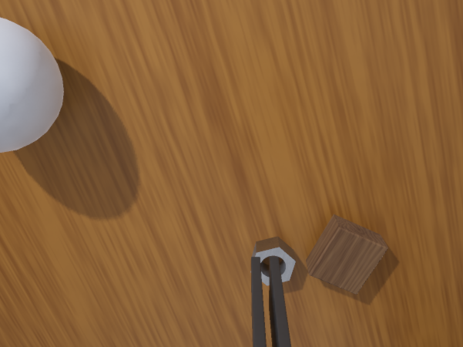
Compared with the jaws, is the block at pixel (x=345, y=254) on the left or the right?
Right.

Along the approach axis only, how far from the fingertips to the nut at pixel (x=278, y=250)?
3.7 inches.

Would a move to the left bring the gripper in line with the nut at pixel (x=278, y=250)? (yes/no)
No.

Check whether point (x=350, y=316) sits less than 10 inches away from the jaw tips. (yes/no)
Yes.

Based on this wrist cam shot, is point (x=223, y=181) left of where the TCP is now? (yes/no)
Yes.

Give the along-axis distance from the fingertip plane to the block at pixel (x=345, y=254).
3.5 inches.

how far is point (x=187, y=327) away from the gripper tips
6.6 inches.

Is point (x=223, y=181) still farther away than 2 inches along the line the tool tip is pointing? (yes/no)
Yes.

